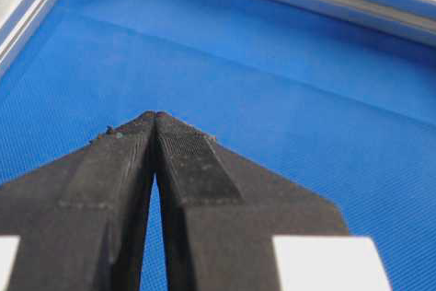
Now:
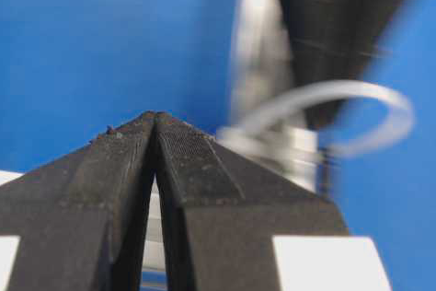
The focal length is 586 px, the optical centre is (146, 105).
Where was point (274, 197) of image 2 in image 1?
on the gripper
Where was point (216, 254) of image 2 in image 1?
on the gripper
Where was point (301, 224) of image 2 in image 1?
on the gripper
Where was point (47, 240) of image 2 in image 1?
on the gripper
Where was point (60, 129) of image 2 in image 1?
out of view
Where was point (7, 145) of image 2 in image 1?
out of view
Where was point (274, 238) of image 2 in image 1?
on the gripper
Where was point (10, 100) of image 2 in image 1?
out of view
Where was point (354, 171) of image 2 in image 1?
out of view
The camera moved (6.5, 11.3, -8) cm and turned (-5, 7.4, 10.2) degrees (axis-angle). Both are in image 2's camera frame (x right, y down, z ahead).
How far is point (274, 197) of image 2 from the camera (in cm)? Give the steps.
In image 1: it moves with the camera, so can't triangulate
Estimated depth ≈ 7.9 cm
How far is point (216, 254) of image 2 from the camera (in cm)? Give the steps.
In image 1: it moves with the camera, so can't triangulate
Estimated depth ≈ 6.8 cm
